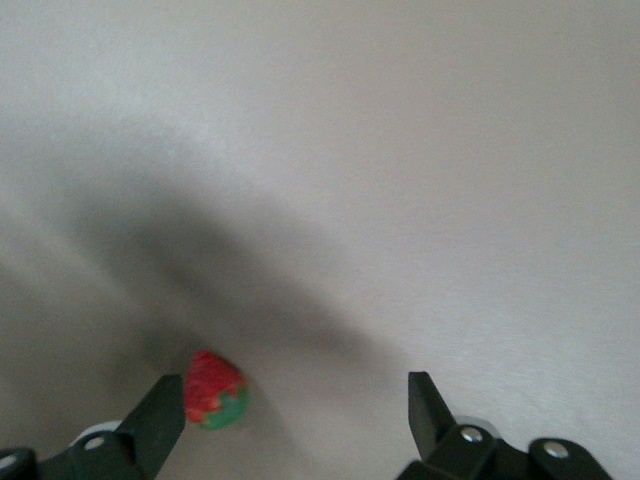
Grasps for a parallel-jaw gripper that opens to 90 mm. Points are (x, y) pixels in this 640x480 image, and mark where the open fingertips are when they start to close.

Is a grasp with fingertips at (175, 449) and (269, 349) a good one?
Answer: Yes

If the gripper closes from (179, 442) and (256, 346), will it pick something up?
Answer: Yes

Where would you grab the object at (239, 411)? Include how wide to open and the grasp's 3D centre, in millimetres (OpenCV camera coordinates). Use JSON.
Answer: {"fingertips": [[180, 419], [261, 376]], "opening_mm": 46, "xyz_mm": [-51, 78, 192]}

